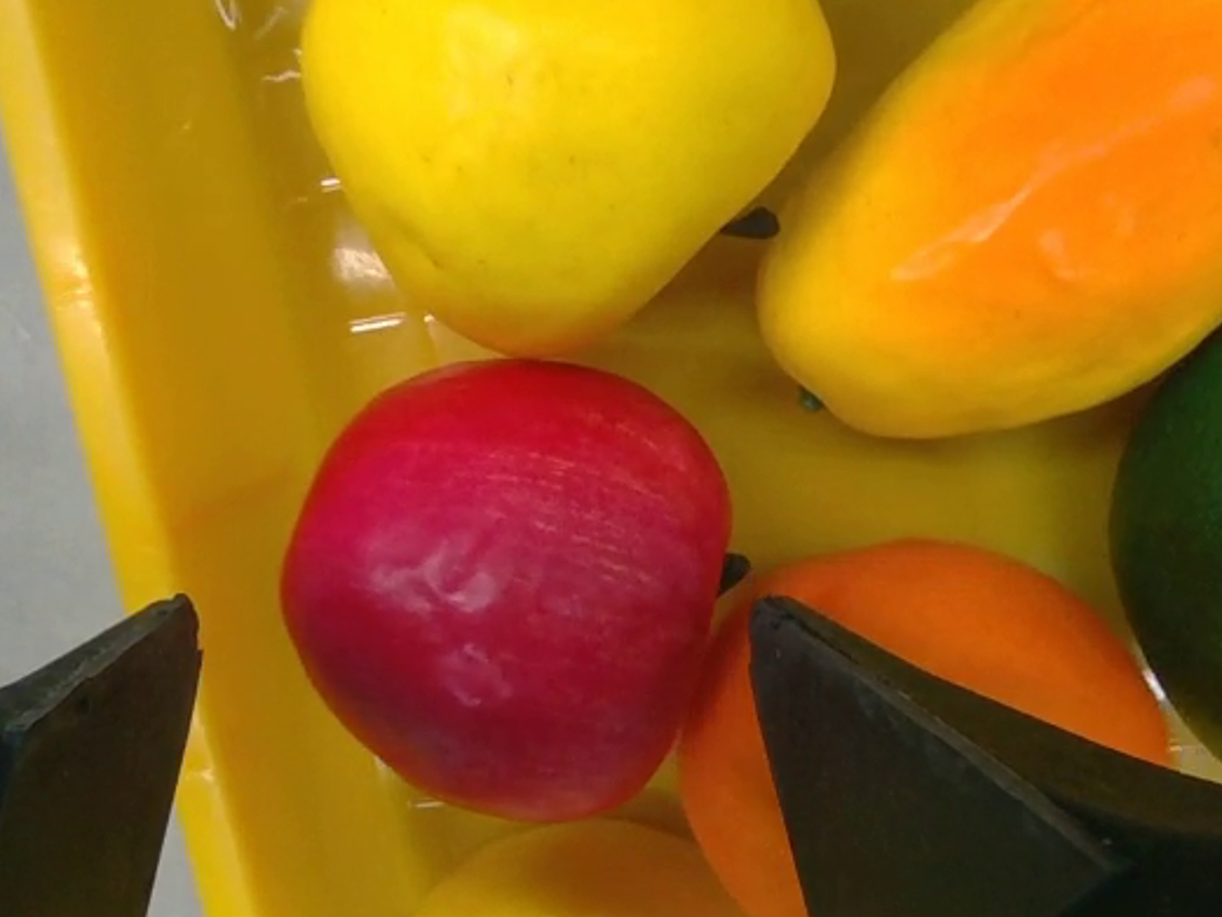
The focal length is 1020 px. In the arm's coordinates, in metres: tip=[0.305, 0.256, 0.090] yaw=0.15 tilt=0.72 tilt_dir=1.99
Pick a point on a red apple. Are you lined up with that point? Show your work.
Red apple: at (512, 531)
Going straight down, the gripper lands at: (472, 641)
Error right in the image ≈ 0.007 m
Error up in the image ≈ 0.017 m
Image right, in the arm's axes = (cos(yaw), sin(yaw)) = (cos(0.15), sin(0.15)) = (0.989, 0.149)
Image up, in the arm's axes = (-sin(yaw), cos(yaw)) = (-0.149, 0.989)
Move = error right * image right + error up * image up = 0.007 * (0.989, 0.149) + 0.017 * (-0.149, 0.989) = (0.004, 0.018) m
New position = tip + move = (0.305, 0.256) + (0.004, 0.018) = (0.309, 0.274) m
Length of the move = sqrt(0.004^2 + 0.018^2) = 0.018 m
Lined up (within 0.02 m)? 0.018 < 0.02, so yes
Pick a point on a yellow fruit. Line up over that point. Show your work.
Yellow fruit: at (566, 48)
Going straight down, the gripper lands at: (472, 641)
Error right in the image ≈ 0.015 m
Error up in the image ≈ 0.079 m
Image right, in the arm's axes = (cos(yaw), sin(yaw)) = (cos(0.15), sin(0.15)) = (0.989, 0.149)
Image up, in the arm's axes = (-sin(yaw), cos(yaw)) = (-0.149, 0.989)
Move = error right * image right + error up * image up = 0.015 * (0.989, 0.149) + 0.079 * (-0.149, 0.989) = (0.003, 0.080) m
New position = tip + move = (0.305, 0.256) + (0.003, 0.080) = (0.308, 0.336) m
Length of the move = sqrt(0.003^2 + 0.080^2) = 0.080 m
Lined up before the move (within 0.02 m)? 0.080 >= 0.02, so no
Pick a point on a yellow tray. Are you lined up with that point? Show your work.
Yellow tray: at (235, 324)
Going straight down, the gripper lands at: (472, 641)
Error right in the image ≈ -0.057 m
Error up in the image ≈ 0.046 m
Image right, in the arm's axes = (cos(yaw), sin(yaw)) = (cos(0.15), sin(0.15)) = (0.989, 0.149)
Image up, in the arm's axes = (-sin(yaw), cos(yaw)) = (-0.149, 0.989)
Move = error right * image right + error up * image up = -0.057 * (0.989, 0.149) + 0.046 * (-0.149, 0.989) = (-0.063, 0.037) m
New position = tip + move = (0.305, 0.256) + (-0.063, 0.037) = (0.242, 0.293) m
Length of the move = sqrt((-0.063)^2 + 0.037^2) = 0.073 m
Lined up (within 0.02 m)? 0.073 >= 0.02, so no
